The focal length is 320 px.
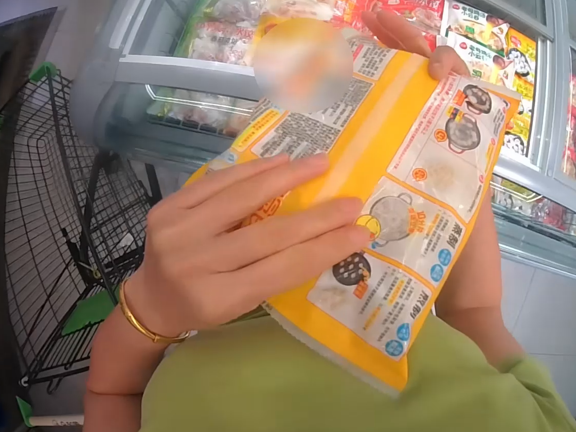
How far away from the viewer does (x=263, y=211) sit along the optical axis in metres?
0.167

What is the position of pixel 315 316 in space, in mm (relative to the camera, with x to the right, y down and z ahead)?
(14, 52, 158)

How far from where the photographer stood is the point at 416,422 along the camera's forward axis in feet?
0.413

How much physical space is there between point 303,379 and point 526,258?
0.721m

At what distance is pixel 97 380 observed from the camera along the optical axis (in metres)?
0.228

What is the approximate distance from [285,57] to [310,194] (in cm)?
48.9

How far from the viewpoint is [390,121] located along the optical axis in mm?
182

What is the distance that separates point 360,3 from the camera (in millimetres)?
664

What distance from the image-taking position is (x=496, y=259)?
0.930 feet

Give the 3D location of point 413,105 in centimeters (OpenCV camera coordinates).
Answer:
(8.0, -7.3, 18.5)

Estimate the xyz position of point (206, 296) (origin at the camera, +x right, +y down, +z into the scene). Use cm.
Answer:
(-3.6, 3.5, 13.1)

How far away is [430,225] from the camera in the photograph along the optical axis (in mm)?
160

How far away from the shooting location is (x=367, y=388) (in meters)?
0.140

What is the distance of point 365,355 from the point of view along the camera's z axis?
0.148 m
